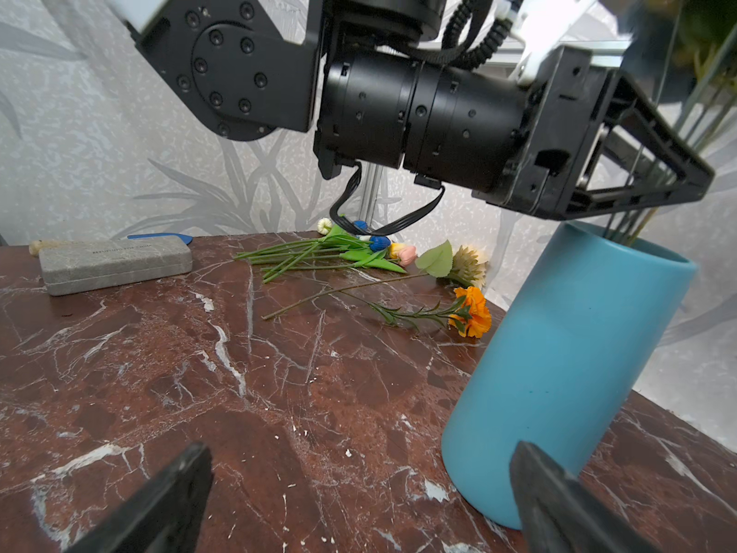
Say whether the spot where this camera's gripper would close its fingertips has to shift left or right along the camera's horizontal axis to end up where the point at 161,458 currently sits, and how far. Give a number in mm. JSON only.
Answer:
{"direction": "left", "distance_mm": 158}

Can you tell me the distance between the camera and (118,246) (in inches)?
16.61

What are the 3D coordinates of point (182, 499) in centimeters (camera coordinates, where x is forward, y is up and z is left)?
(7.7, -5.3, 4.7)

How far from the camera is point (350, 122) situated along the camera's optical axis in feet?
0.565

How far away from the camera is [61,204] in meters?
0.505

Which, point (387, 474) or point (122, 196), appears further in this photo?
point (122, 196)

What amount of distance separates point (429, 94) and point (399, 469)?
27.1cm

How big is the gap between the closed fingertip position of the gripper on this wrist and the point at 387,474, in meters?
0.206

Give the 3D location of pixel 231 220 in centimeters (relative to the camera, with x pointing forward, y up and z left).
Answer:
(69.1, 11.8, 31.1)

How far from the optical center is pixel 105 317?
35.2 centimetres

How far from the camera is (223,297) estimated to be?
433 mm

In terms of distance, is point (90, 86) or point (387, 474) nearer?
point (387, 474)

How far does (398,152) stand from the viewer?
7.00 inches

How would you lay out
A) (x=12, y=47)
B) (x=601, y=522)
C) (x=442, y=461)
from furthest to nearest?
(x=12, y=47) → (x=442, y=461) → (x=601, y=522)

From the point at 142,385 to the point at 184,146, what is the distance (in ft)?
1.514

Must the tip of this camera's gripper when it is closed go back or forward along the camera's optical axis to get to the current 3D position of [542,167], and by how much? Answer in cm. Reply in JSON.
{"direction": "forward", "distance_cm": 5.1}

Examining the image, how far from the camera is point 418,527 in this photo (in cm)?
23.7

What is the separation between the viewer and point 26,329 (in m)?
0.312

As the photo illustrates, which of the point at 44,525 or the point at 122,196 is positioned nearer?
the point at 44,525

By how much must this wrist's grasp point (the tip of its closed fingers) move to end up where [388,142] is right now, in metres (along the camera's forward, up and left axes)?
(0.081, 0.121, -0.015)

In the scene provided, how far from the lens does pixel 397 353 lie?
413 millimetres

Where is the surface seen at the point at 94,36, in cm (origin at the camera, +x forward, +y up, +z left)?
(45.5, 33.8, 41.2)

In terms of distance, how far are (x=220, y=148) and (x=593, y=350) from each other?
0.672 m

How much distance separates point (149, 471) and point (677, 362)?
645 mm

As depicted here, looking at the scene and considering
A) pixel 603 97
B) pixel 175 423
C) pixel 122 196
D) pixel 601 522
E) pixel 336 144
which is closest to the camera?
pixel 601 522

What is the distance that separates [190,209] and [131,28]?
0.561 meters

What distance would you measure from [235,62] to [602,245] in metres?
0.210
